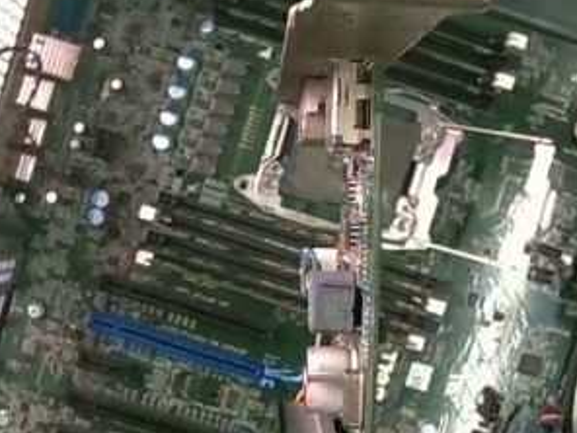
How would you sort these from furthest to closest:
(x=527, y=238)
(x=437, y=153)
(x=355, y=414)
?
(x=437, y=153) → (x=527, y=238) → (x=355, y=414)

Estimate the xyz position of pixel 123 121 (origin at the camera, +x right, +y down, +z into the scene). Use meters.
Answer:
(-0.083, -0.047, 0.389)

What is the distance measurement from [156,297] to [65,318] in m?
0.050

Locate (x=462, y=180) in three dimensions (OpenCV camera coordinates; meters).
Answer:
(0.088, -0.018, 0.389)

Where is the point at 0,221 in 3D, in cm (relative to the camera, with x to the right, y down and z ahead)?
(-14.0, 0.3, 37.3)

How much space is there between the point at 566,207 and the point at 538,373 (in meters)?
0.086

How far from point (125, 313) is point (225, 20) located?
15.5 centimetres

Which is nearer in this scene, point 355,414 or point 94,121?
point 355,414

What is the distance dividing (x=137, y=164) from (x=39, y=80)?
0.075 metres

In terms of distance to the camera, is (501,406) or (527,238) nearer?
(527,238)

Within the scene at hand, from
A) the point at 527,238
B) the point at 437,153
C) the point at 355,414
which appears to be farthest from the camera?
the point at 437,153

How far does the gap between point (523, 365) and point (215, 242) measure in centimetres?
16.9

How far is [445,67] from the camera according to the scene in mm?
388

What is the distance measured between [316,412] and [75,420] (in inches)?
10.74

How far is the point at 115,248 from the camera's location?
1.275 ft

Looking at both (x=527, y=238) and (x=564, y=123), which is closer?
(x=527, y=238)

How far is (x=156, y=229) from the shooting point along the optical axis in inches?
15.20

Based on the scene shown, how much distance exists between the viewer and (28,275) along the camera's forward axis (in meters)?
0.389

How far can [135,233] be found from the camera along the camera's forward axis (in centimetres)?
38.8

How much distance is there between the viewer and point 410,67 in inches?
15.32

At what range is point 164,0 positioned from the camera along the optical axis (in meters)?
0.391

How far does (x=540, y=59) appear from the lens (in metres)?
0.392

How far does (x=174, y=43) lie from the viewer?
0.390m
